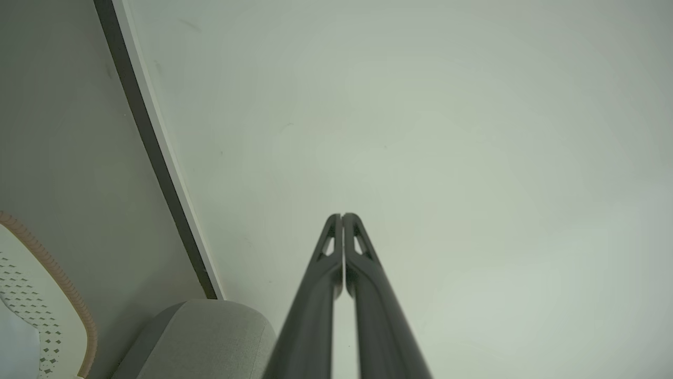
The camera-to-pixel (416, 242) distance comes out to 31.2 inches.
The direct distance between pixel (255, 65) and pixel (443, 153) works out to 19.1 inches.
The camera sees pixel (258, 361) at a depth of 22.4 inches.
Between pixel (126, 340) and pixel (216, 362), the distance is 10.4 inches.
